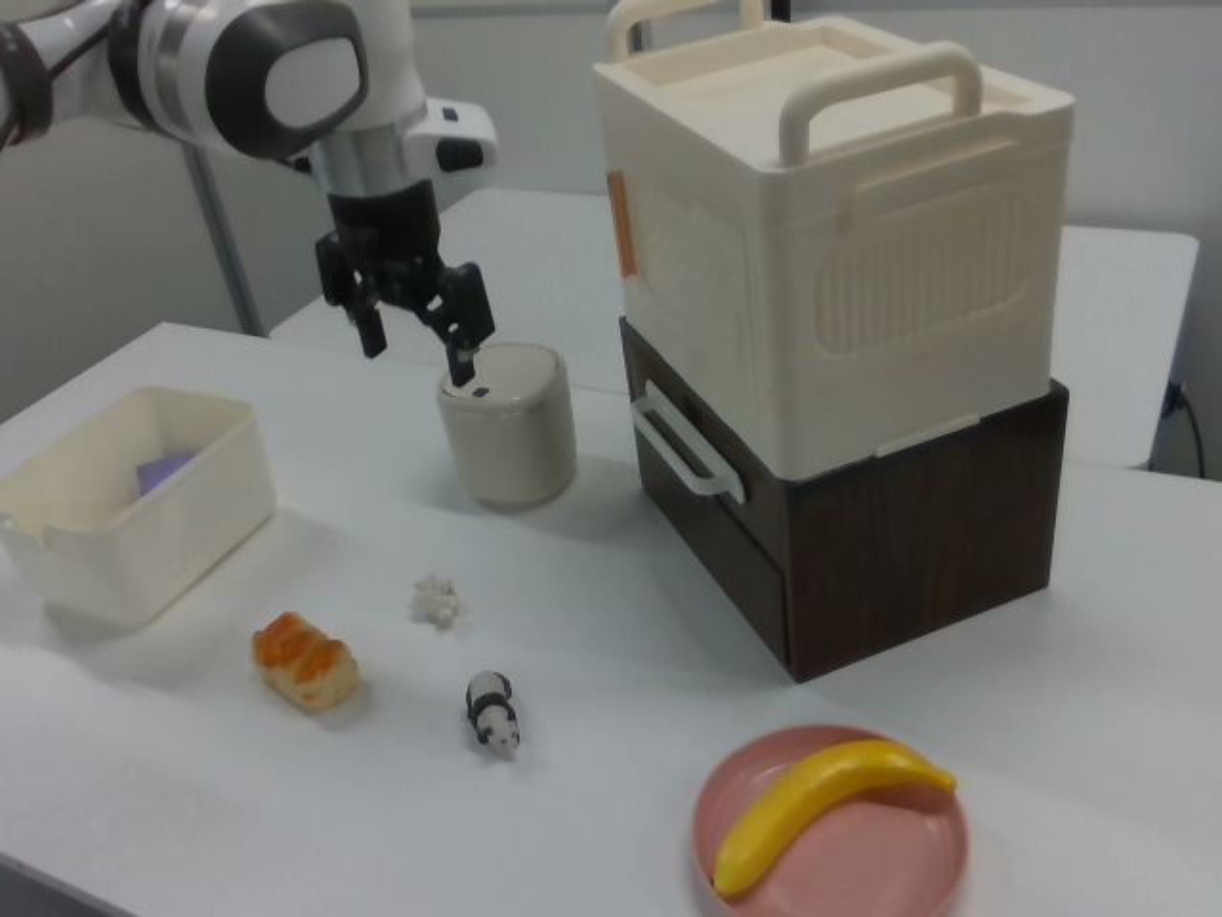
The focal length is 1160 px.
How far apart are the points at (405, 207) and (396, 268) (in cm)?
6.2
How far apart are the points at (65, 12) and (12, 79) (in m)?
0.07
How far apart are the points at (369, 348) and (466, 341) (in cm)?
12.0
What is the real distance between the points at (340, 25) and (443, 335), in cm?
24.5
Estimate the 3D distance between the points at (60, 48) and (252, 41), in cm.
12.7
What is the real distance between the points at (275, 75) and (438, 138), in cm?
14.2
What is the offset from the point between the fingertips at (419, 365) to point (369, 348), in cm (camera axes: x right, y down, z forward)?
-4.2, -1.5, 0.9
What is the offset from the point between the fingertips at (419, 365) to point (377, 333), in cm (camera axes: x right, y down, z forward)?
-3.6, -2.7, 1.1
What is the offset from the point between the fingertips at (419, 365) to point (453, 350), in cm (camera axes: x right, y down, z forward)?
3.4, -0.8, -5.0
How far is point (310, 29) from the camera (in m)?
0.68
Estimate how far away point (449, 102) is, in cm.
82.9
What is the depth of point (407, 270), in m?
0.85
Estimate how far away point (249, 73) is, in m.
0.66
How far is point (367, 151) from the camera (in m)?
0.77
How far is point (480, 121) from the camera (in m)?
0.81
